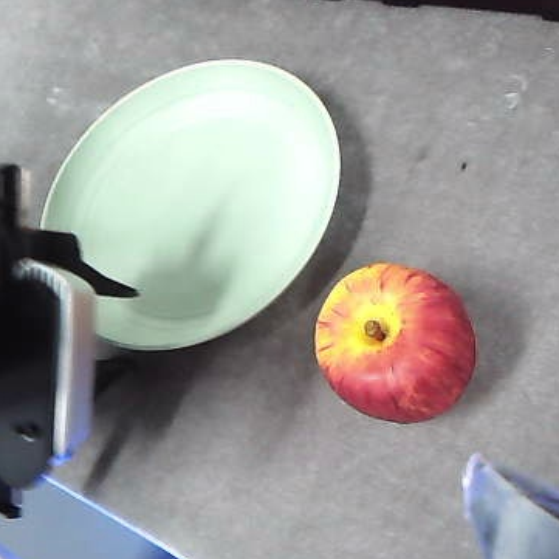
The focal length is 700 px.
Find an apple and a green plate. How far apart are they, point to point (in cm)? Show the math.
Apple: pixel (394, 327), depth ≈ 30.0 cm
Green plate: pixel (194, 194), depth ≈ 45.1 cm
Difference in the image plane ≈ 12.9 cm
Depth difference = 45.1 - 30.0 = 15.1 cm
Distance = √(difference in the image plane² + depth difference²) = √(12.9² + 15.1²) = 19.9 cm
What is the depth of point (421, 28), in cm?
43.0
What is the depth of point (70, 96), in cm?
53.3
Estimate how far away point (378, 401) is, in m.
0.301
